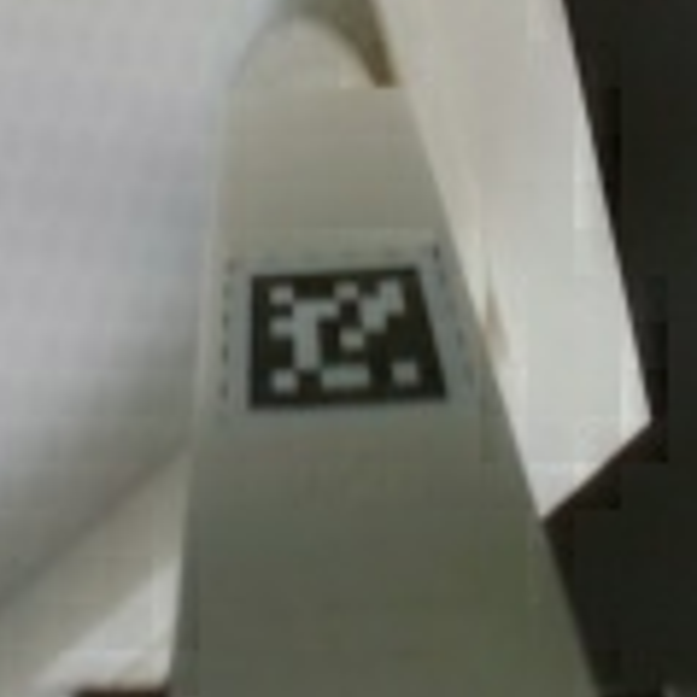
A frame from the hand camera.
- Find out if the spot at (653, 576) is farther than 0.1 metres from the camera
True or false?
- True.
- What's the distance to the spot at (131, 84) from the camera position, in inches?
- About 6.7 inches.
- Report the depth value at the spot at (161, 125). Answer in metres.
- About 0.172 metres.
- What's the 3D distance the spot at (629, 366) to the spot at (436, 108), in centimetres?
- About 4.5 centimetres.
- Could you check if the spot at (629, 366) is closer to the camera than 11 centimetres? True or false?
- False.
